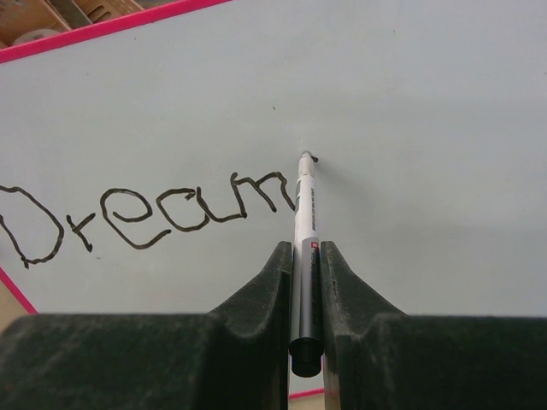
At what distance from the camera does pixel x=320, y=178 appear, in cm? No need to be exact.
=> Approximately 21 cm.
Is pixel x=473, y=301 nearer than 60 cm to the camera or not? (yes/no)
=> yes
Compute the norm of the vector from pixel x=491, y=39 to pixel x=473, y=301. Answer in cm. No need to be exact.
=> Looks like 17 cm.
